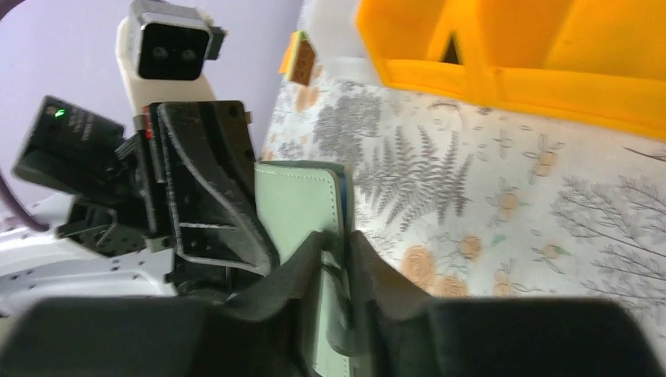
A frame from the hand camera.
Input: For the card holder seen at (294, 206) and pixel (8, 242), which is farther from the camera? Use a full sentence.
Output: In this photo, of the card holder seen at (294, 206) and pixel (8, 242), the more distant one is pixel (8, 242).
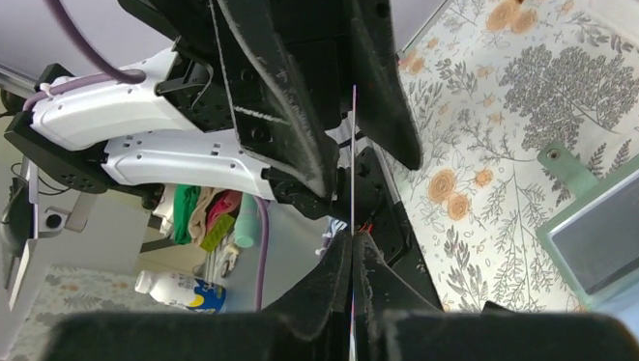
Input: For the bottle seen at (169, 291) and pixel (106, 5), which is farther from the camera? Use a full sentence.
Output: In this photo, of the bottle seen at (169, 291) and pixel (106, 5), the more distant one is the bottle seen at (169, 291).
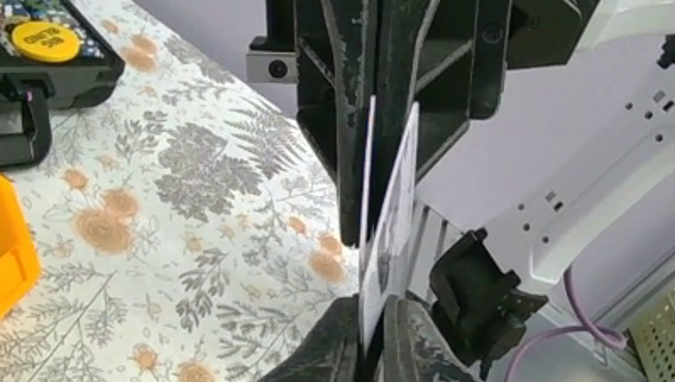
Input: For pixel (173, 327) and pixel (269, 110), which is farther from the camera? Use a full sentence.
Output: In this photo, of pixel (173, 327) and pixel (269, 110), the more distant one is pixel (269, 110).
